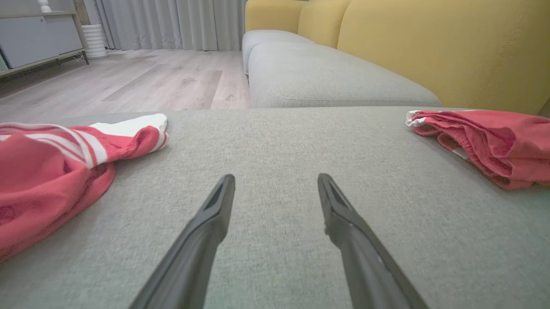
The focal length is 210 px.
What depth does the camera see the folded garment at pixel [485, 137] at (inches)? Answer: Around 8.1 in.
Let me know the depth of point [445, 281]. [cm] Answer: Around 13.3 cm.
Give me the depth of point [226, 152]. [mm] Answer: Around 235 mm.
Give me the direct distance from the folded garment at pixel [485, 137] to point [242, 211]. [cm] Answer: Around 25.4 cm.
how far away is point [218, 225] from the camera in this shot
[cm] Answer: Around 7.8 cm.
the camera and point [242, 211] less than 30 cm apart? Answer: Yes.
